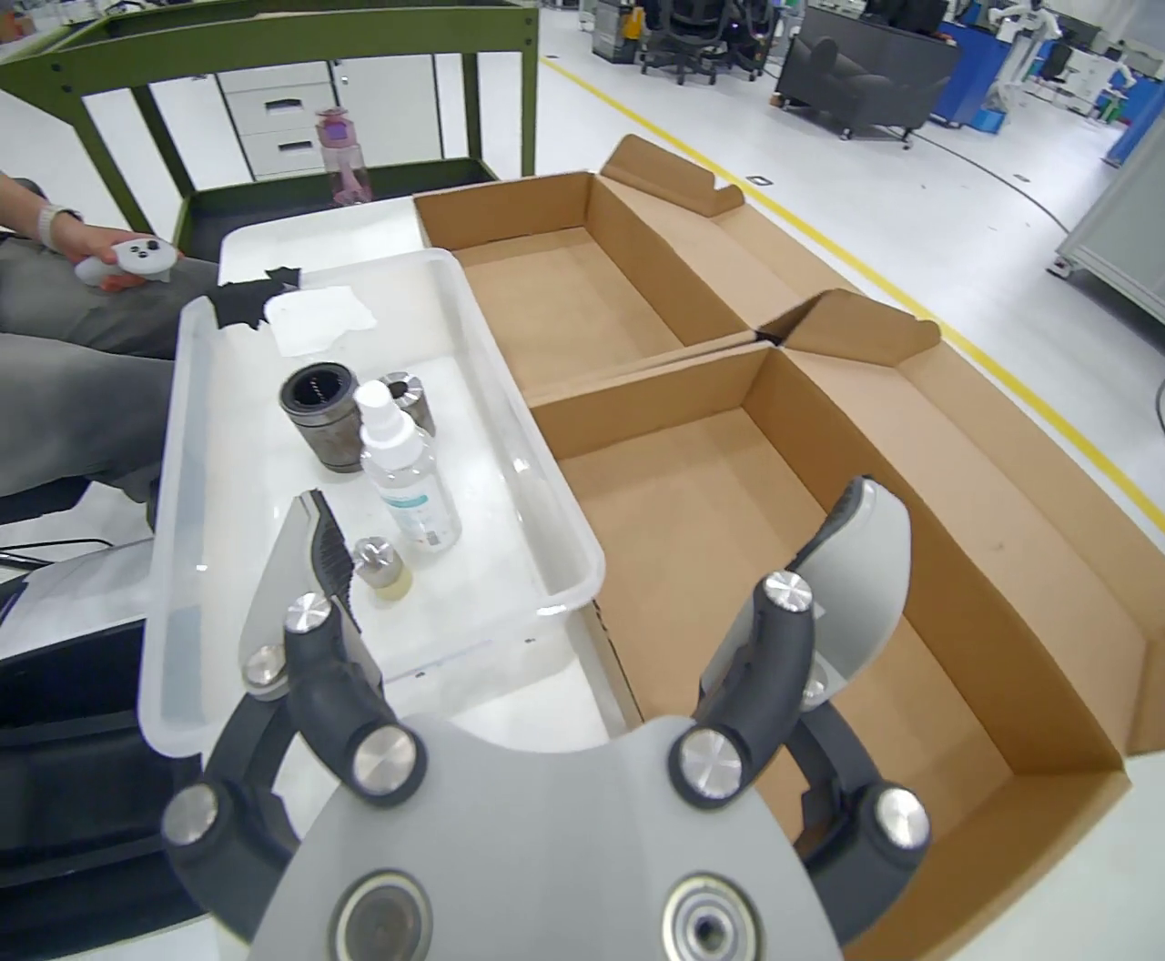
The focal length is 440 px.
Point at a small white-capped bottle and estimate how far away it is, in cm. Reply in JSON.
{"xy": [398, 461], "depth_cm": 22.5}
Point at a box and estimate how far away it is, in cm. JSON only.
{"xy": [702, 449], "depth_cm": 36.3}
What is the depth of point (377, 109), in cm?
161.6
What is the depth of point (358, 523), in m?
0.318
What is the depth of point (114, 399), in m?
0.480
